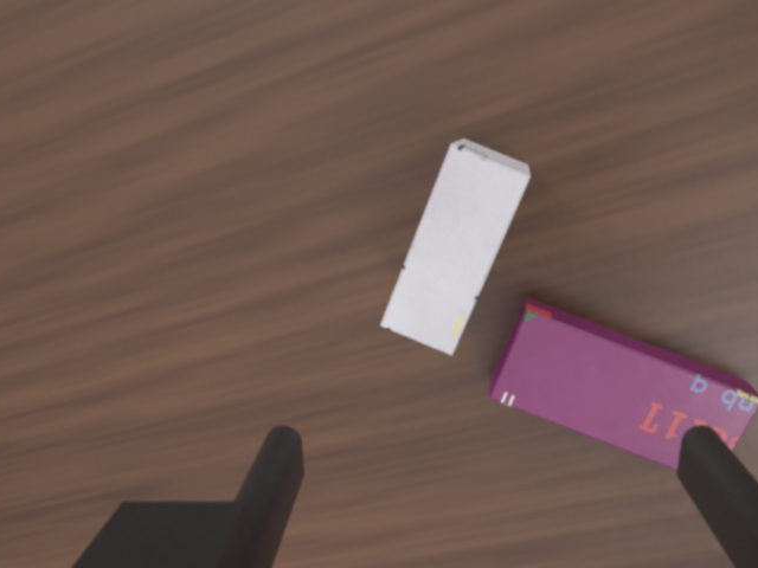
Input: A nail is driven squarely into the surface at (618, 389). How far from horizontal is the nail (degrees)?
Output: 90 deg
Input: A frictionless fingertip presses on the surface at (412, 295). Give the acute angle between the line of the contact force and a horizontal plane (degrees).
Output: 90 deg
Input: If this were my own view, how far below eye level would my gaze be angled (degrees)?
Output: 70 deg
